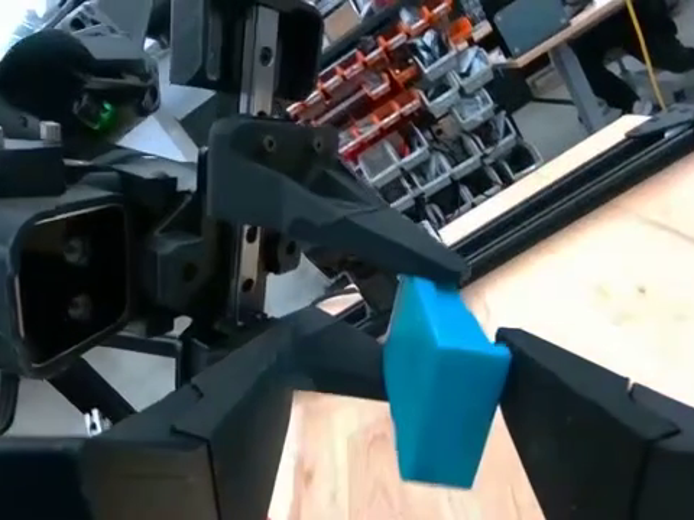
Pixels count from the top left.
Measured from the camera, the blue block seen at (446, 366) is 9.0 centimeters away.
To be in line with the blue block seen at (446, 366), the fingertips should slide 0.9 centimeters to the right.
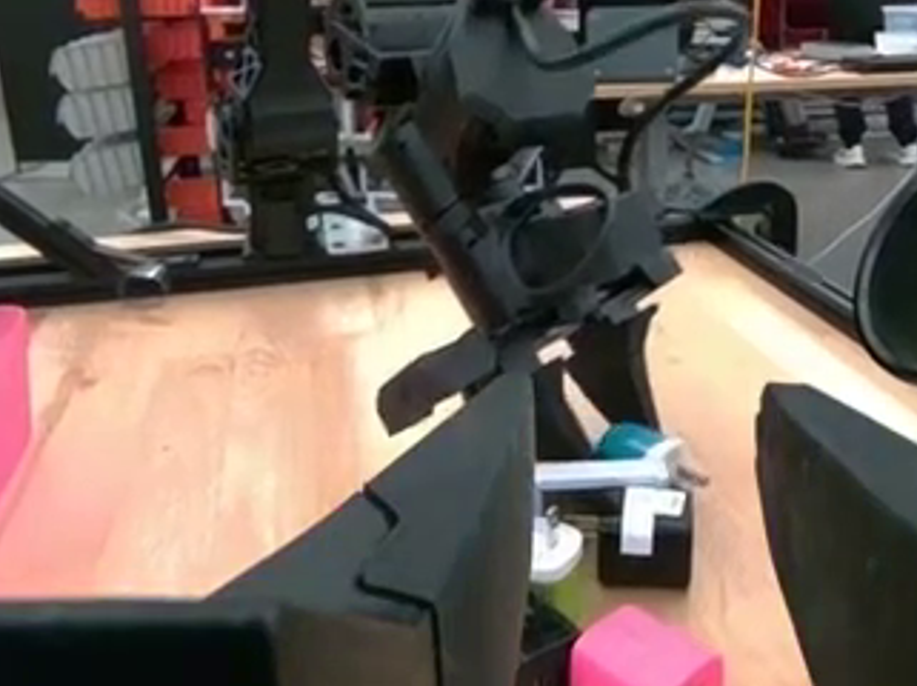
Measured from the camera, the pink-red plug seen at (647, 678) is 28.3 centimeters away.
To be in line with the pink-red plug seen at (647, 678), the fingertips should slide 1.8 centimeters to the right.
